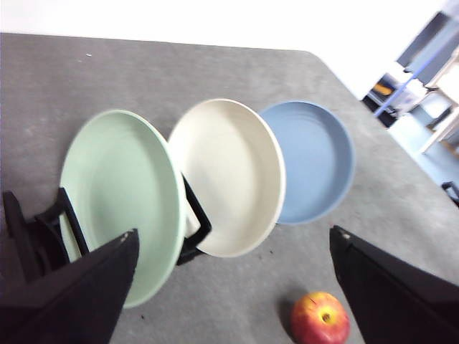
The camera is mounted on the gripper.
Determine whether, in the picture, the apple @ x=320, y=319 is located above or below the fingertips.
below
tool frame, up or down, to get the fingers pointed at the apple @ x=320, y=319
down
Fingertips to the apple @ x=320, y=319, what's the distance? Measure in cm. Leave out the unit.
33.7
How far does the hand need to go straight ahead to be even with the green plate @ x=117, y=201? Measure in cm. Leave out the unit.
21.6
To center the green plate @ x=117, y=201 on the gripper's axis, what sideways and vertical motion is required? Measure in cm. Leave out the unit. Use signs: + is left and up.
13.1, -8.6
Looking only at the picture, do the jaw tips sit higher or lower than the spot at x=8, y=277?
higher
